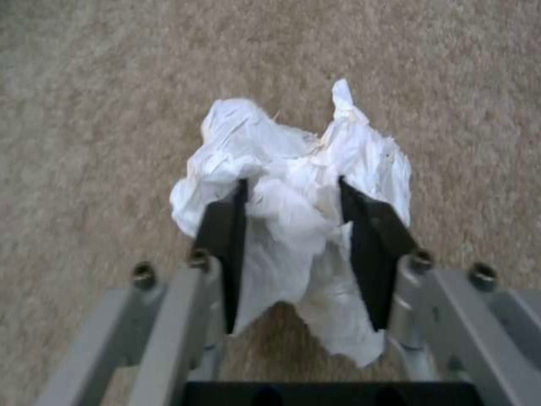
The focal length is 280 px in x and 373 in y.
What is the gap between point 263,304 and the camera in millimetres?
105

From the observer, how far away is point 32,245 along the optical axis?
129 mm

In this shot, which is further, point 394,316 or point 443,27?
point 443,27

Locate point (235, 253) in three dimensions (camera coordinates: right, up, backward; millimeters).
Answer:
(-11, -12, -88)

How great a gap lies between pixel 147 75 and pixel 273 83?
0.071 meters

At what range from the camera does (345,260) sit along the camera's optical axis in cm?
10.8

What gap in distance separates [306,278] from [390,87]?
103 millimetres

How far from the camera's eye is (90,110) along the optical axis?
5.87 inches

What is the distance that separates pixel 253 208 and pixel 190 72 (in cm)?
8.4

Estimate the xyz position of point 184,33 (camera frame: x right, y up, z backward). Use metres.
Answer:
(-0.052, 0.076, -0.164)

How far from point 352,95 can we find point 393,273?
0.097 meters

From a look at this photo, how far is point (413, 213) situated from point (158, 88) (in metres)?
0.144

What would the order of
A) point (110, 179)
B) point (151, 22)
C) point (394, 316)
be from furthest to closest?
1. point (151, 22)
2. point (110, 179)
3. point (394, 316)

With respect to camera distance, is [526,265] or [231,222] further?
[526,265]

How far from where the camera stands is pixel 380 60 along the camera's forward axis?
160 mm

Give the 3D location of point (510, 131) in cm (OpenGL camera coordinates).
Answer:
(12.9, 3.0, -14.8)

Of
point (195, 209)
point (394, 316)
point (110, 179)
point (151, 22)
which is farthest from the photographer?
point (151, 22)

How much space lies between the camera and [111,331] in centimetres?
6.0

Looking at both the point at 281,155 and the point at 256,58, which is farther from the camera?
the point at 256,58

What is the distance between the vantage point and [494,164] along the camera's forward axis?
0.469ft

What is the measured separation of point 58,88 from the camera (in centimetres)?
15.2

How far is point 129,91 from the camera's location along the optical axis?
0.153 meters

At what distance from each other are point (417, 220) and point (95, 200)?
0.521 feet
